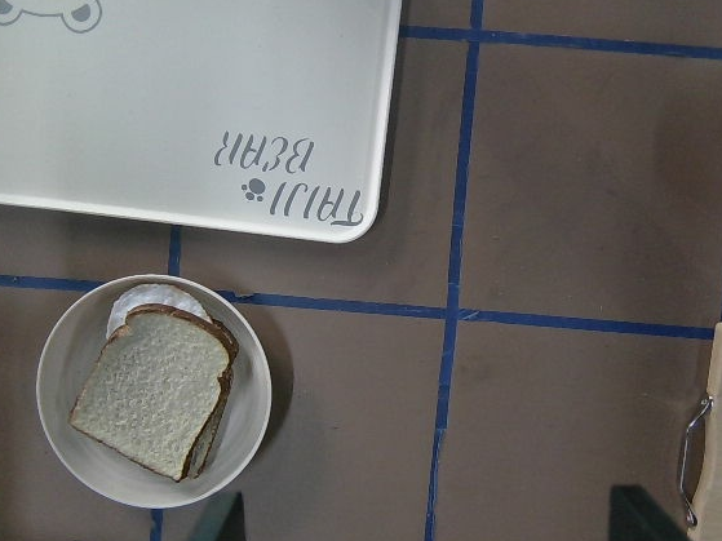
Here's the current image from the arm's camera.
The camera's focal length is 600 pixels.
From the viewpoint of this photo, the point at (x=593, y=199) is 50.6 centimetres away.
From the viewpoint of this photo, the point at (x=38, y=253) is 53.3 centimetres away.
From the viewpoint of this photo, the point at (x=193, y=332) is 47.9 centimetres away.
